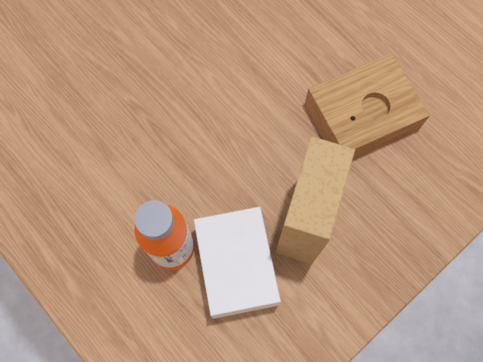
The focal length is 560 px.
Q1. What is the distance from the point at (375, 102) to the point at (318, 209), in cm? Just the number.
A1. 18.8

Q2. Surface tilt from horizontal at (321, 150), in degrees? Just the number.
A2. 0

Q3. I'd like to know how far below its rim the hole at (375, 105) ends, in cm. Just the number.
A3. 1.1

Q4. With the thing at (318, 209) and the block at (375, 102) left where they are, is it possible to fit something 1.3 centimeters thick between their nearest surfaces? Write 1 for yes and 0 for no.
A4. 1

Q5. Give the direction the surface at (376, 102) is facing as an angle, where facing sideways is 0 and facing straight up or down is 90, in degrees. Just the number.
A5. 89

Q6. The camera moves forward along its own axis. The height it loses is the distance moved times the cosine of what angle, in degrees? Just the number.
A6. 18

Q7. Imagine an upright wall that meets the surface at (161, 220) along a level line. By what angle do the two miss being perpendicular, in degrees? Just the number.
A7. 0

